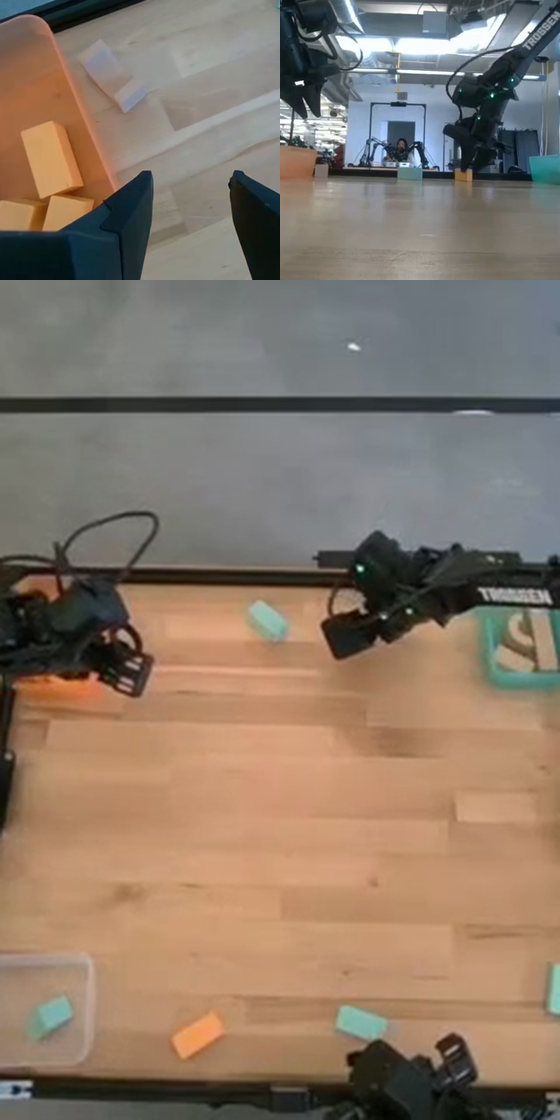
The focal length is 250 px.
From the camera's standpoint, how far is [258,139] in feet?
0.78

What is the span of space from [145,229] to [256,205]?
38 millimetres

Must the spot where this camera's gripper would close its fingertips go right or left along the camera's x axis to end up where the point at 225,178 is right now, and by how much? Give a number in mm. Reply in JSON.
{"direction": "right", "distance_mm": 60}

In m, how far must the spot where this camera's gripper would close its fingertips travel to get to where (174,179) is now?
0.13

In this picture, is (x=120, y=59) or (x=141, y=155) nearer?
(x=141, y=155)

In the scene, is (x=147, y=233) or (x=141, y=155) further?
(x=141, y=155)

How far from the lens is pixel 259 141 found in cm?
23.8

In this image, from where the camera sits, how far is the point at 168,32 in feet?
0.89

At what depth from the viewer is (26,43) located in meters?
0.24

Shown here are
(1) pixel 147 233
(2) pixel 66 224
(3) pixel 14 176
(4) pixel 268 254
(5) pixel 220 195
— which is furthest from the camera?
(3) pixel 14 176

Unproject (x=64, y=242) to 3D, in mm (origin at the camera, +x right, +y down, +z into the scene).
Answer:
(-11, 15, 37)

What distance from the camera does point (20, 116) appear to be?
0.871 ft

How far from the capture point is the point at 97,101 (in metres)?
0.26

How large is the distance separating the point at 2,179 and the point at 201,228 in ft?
0.64

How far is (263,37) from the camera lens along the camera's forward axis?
259mm

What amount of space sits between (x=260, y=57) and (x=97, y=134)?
189mm

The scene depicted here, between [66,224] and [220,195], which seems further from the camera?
[220,195]

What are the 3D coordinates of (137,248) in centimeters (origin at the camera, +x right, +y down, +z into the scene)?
(-0.1, 3.4, 7.8)

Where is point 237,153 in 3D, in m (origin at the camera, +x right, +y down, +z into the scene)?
(0.096, 0.013, 0.238)

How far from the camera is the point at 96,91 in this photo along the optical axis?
26.5 cm

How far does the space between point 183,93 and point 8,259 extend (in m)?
0.24

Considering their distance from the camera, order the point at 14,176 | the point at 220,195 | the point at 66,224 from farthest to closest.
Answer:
the point at 14,176 > the point at 220,195 > the point at 66,224

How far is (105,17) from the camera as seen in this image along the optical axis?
0.28m

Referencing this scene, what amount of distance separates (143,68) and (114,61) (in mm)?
32

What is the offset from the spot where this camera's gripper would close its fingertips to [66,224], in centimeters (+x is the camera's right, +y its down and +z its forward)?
(-7.9, 4.7, 9.8)

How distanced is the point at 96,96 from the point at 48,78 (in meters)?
0.05

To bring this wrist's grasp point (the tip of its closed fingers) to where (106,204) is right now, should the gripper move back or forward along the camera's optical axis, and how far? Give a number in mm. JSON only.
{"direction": "back", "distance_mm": 32}
